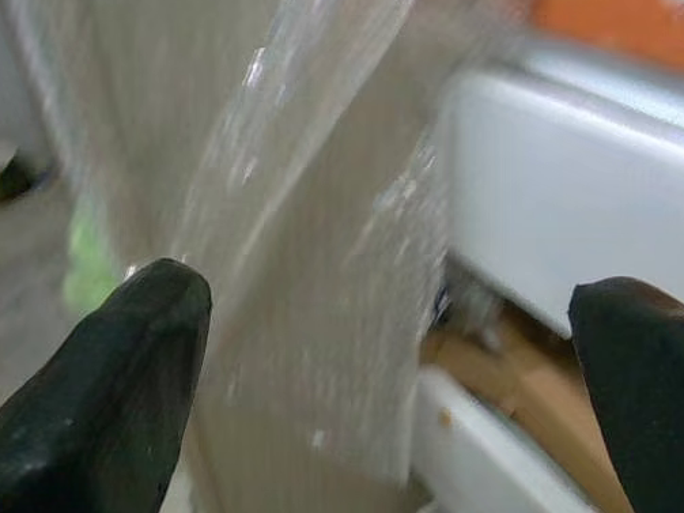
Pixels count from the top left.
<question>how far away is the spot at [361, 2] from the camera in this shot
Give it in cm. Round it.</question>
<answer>30 centimetres</answer>
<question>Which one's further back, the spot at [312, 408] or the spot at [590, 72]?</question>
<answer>the spot at [312, 408]</answer>
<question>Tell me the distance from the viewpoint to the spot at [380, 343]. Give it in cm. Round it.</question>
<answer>48 centimetres</answer>
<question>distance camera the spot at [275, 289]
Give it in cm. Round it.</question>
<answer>39 centimetres</answer>
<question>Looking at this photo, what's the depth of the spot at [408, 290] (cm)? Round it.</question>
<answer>45 centimetres</answer>
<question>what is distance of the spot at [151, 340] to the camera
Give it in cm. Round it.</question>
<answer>7 centimetres</answer>
